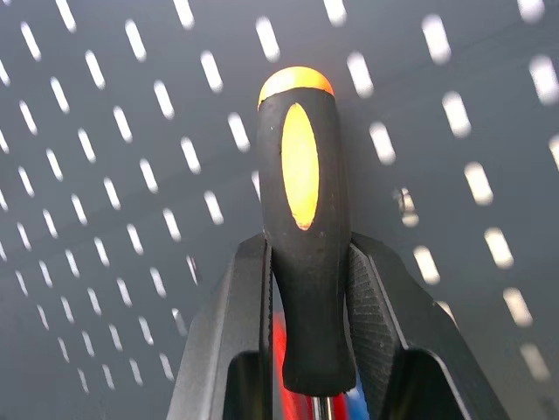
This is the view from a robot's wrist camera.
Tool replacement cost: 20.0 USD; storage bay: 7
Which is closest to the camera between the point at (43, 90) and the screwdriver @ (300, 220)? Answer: The screwdriver @ (300, 220), it seems.
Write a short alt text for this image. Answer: Gripper holding a screwdriver in front of a pegboard
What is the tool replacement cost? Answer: 20.0 USD
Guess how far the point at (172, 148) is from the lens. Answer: Looks like 13.7 centimeters.
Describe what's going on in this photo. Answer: A screwdriver with a black and orange handle is held between the two dark jaws of a gripper. Behind it is a dark grey pegboard with rows of bright slots, and some red and blue shows between the jaws.
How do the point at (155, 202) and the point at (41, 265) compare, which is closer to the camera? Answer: Pretty sure it's the point at (155, 202).
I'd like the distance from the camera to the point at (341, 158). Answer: 9.1 centimeters or so.
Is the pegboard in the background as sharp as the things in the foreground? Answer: No, it's softer and slightly blurred.
